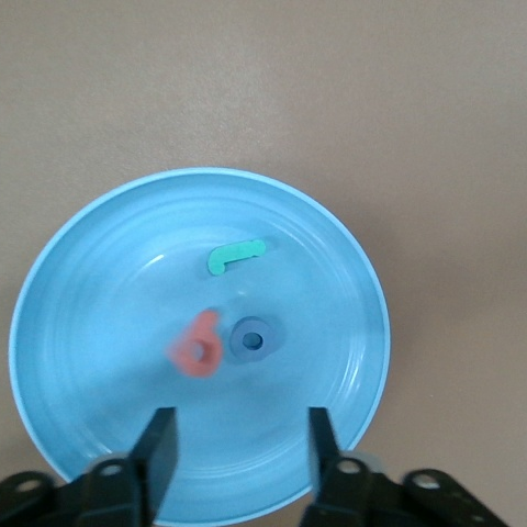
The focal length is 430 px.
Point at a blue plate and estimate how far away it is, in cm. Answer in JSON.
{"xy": [119, 282], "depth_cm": 22.6}
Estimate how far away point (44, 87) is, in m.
0.212
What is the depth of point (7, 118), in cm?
21.1
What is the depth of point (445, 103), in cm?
24.8
